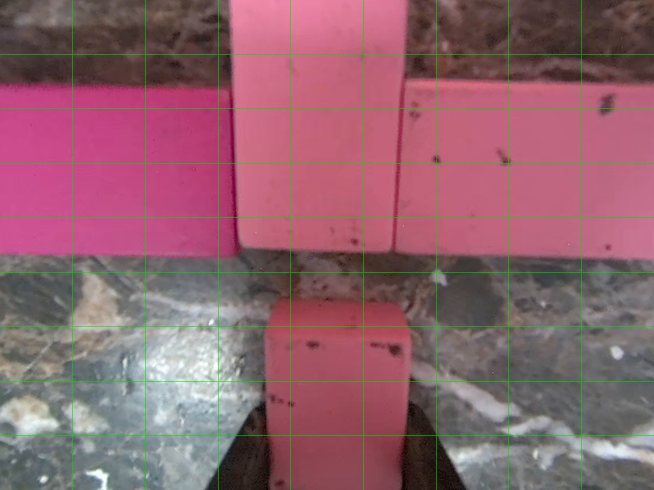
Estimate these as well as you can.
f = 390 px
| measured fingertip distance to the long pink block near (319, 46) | 80 millimeters. |
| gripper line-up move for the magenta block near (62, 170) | 48 millimeters to the left and 61 millimeters up. |
